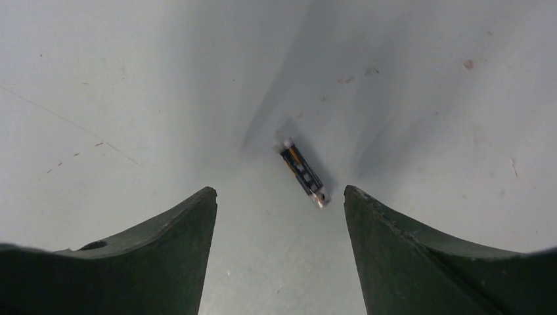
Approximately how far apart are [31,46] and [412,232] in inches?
9.04

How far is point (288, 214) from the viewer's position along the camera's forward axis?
0.170 m

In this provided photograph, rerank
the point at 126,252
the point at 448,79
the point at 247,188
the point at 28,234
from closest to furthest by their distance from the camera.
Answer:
the point at 126,252 → the point at 448,79 → the point at 247,188 → the point at 28,234

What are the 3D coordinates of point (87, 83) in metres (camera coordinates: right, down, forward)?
(-0.118, -0.046, 0.171)

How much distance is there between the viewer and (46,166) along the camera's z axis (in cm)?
18.9

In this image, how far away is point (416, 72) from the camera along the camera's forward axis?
14.2cm

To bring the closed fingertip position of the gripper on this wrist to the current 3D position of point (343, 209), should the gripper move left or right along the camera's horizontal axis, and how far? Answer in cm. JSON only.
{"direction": "right", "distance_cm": 3.7}

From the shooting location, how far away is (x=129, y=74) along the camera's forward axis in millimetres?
166

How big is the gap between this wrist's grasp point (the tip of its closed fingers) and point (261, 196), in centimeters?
2.4

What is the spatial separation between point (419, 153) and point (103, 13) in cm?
19.3

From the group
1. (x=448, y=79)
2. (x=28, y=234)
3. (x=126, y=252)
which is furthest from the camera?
(x=28, y=234)

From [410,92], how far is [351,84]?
0.030 m

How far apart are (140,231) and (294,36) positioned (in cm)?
11.7

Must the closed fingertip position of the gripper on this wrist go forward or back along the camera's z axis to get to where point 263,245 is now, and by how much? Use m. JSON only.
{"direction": "forward", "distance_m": 0.028}

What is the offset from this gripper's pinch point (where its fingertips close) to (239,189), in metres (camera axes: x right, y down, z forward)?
(-0.024, 0.002, 0.021)

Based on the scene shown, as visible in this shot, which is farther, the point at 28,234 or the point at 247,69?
the point at 28,234

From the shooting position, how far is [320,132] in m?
0.156

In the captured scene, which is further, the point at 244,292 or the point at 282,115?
the point at 244,292

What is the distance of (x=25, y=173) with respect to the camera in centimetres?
19.3

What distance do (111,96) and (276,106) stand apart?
0.102 metres

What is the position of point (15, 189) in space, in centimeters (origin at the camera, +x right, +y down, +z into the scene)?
(-18.8, 2.2, 19.8)

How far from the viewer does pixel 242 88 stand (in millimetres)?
157

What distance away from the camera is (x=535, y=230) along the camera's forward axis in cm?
15.0

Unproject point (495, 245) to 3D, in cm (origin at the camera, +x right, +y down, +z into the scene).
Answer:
(11.9, 4.8, 15.5)

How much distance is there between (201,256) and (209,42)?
0.364 feet

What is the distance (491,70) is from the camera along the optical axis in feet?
0.448

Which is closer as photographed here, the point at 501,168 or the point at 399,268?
the point at 399,268
